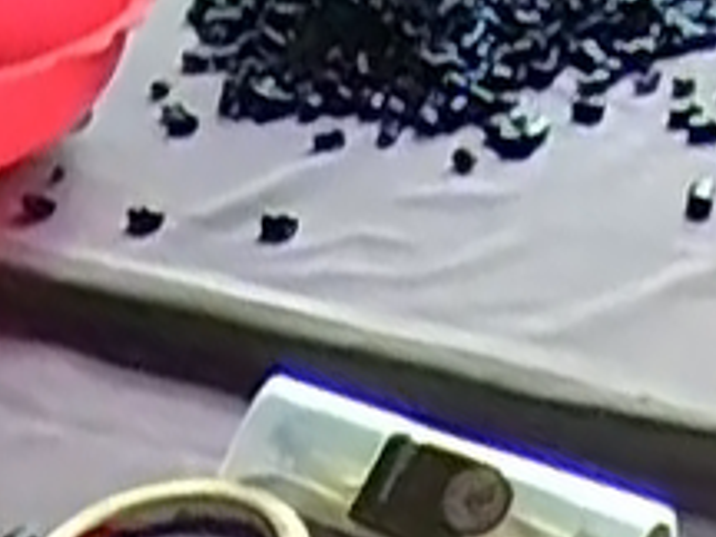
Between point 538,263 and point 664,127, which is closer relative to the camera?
point 538,263

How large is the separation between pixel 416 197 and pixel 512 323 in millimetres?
135

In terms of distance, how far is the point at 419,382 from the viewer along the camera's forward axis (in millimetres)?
696

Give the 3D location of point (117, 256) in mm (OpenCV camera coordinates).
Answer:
(-100, -5, 790)

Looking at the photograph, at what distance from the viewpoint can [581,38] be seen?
101.7 centimetres

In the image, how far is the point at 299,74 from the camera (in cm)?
97.8

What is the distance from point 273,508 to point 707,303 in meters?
0.201

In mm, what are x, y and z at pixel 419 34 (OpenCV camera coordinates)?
(32, -121, 981)

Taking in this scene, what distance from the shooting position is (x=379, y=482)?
2.105ft

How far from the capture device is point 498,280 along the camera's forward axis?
29.44 inches

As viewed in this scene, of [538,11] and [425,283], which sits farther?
[538,11]

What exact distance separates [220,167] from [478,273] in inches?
6.97

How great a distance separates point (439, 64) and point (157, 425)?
0.325 m

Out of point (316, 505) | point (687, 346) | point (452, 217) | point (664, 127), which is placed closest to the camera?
point (316, 505)

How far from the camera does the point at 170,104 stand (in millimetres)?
963

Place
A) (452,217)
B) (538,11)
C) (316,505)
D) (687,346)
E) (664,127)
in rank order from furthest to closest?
(538,11) → (664,127) → (452,217) → (687,346) → (316,505)

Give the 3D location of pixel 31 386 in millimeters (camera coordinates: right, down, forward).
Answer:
(-127, 46, 743)

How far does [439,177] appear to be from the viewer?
859mm

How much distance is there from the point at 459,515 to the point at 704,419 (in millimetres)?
104

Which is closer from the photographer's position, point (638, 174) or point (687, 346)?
point (687, 346)

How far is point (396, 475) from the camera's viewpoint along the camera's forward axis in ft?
2.104

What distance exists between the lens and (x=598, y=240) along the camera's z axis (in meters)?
0.773

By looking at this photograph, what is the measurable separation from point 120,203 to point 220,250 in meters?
0.064
